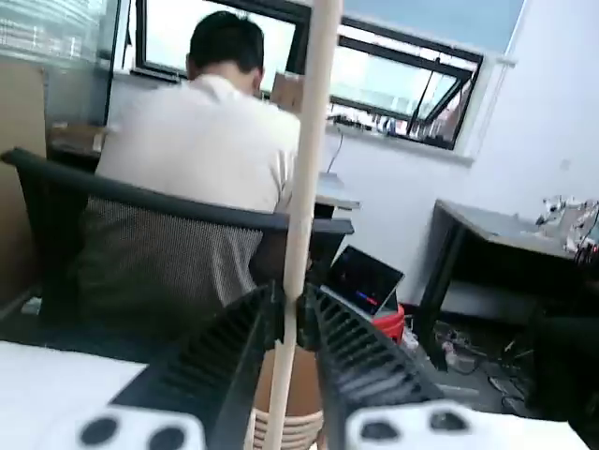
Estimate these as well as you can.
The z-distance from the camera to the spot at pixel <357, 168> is 2.12 m.
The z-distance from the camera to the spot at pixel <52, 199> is 0.60 m.
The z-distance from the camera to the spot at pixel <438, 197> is 2.17 m.
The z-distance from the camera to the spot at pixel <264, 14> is 2.07 m.
